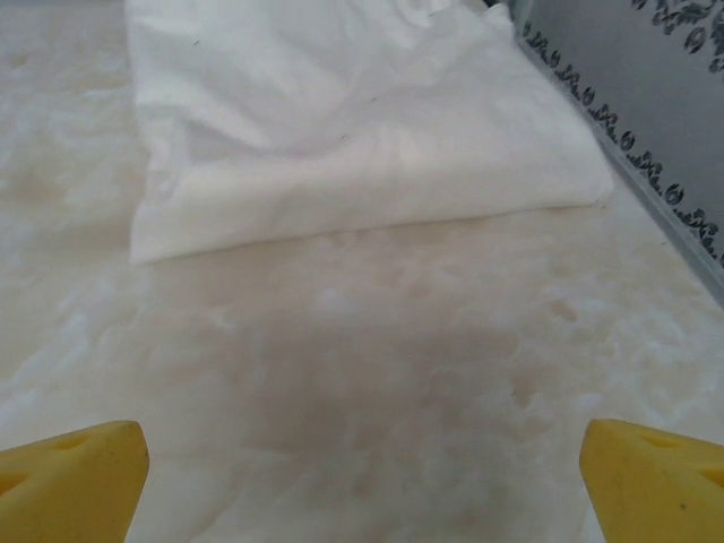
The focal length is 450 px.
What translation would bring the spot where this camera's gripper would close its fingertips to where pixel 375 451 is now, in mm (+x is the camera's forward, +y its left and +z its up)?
(77, -4, -32)

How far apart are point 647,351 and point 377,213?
0.140 metres

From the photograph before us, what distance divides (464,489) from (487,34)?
0.278 metres

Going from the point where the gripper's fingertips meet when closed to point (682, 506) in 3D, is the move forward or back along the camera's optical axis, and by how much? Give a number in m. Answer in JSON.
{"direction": "back", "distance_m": 0.027}

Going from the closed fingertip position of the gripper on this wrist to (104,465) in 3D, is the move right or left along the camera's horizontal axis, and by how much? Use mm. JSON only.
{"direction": "left", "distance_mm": 47}

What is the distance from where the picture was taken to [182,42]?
27.7cm

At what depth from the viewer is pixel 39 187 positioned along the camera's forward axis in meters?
0.242

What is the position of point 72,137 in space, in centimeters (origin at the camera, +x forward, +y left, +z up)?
(26.7, 17.5, 8.4)

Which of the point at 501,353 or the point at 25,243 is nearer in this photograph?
the point at 501,353

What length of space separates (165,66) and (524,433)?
273mm

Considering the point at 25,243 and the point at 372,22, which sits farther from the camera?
the point at 372,22

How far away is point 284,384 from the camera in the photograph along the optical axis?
18.4 cm

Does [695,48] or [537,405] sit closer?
[537,405]

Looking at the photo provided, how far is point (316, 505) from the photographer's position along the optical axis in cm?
15.9

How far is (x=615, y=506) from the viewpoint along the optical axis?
8.3cm

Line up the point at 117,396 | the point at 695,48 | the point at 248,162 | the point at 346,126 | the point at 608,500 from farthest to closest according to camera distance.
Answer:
the point at 695,48, the point at 346,126, the point at 248,162, the point at 117,396, the point at 608,500

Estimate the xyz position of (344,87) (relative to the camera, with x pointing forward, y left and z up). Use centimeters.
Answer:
(27.0, 1.1, 11.5)

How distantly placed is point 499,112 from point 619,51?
0.178 m

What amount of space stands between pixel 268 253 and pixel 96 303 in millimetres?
81

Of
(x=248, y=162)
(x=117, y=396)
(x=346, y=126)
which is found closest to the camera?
(x=117, y=396)

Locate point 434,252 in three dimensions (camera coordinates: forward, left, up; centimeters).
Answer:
(22.7, -3.7, 1.2)

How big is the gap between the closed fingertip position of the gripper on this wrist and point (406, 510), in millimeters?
83

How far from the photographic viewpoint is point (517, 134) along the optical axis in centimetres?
22.4

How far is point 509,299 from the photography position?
0.213 m

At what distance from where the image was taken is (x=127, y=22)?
0.282 meters

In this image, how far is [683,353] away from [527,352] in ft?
0.238

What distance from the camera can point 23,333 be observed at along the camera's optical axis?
19.2 cm
